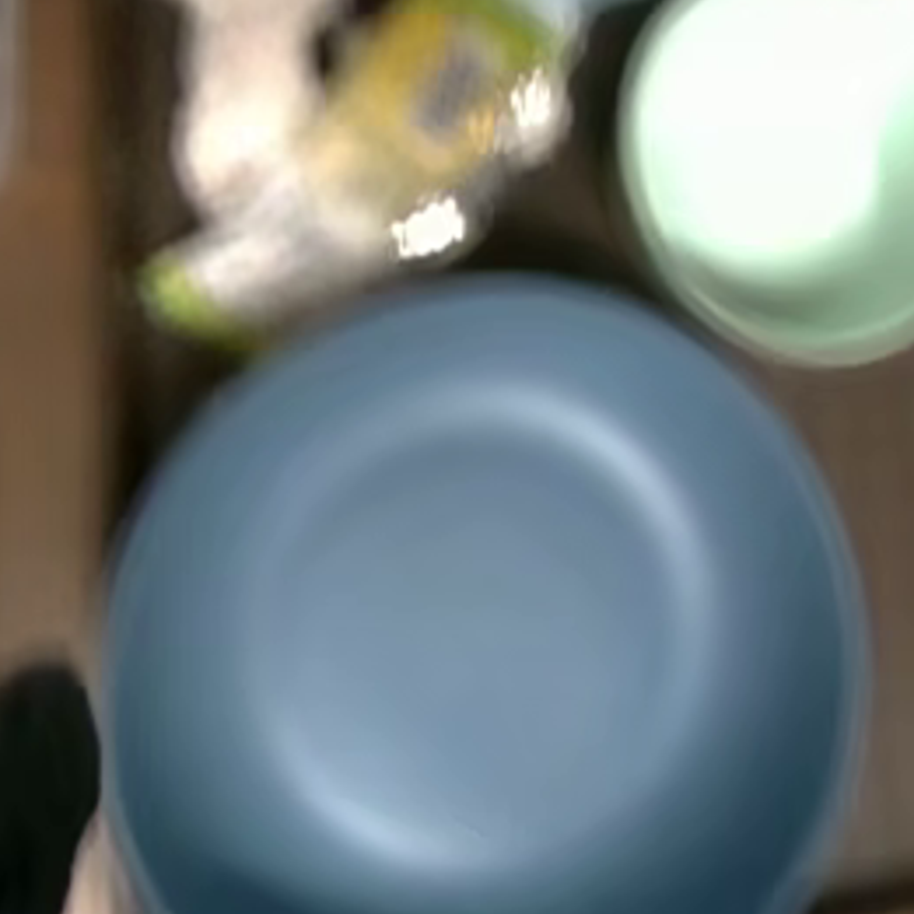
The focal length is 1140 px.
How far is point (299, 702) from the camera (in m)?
0.320
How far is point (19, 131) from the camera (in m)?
0.319
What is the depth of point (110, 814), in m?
0.263
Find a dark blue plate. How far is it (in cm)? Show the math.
Location: (492, 674)
Edge pixels: (113, 607), (859, 607)
Span in the image = 859 - 113 = 746 px
Physical span ~ 19.9 cm
Distance from the camera = focal length * physical span / span in the image = 1140 * 19.9 / 746 = 30.4 cm
